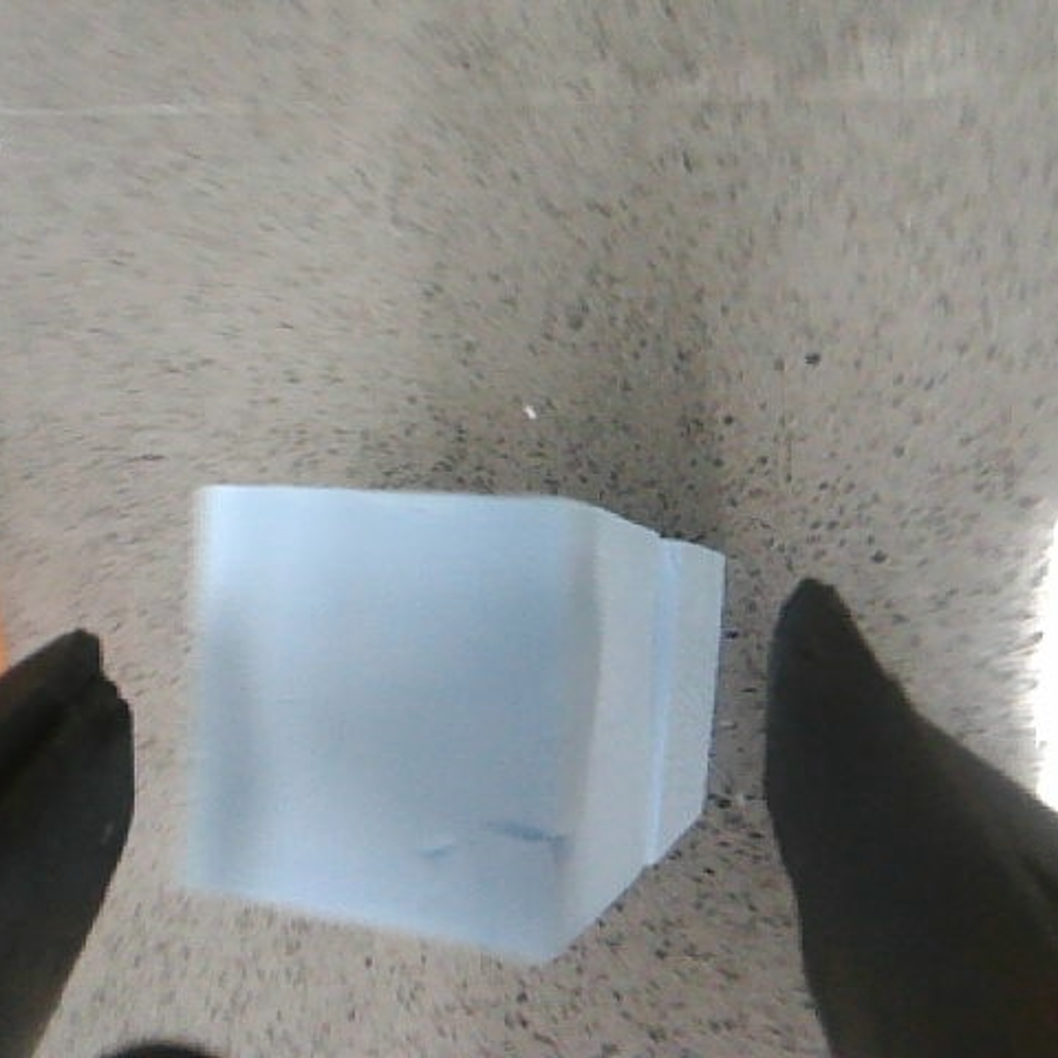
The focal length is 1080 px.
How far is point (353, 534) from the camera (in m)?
0.151
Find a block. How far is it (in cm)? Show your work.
Pixel: (457, 688)
Opposite edges: (445, 939), (461, 496)
Apparent size = √((461 − 445)² + (939 − 496)²) = 443 px
Actual size ≈ 5.8 cm
Distance from the camera = focal length × actual size / apparent size = 1080 × 5.8 / 443 = 14.1 cm
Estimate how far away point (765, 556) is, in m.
0.248
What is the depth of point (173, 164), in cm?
31.9
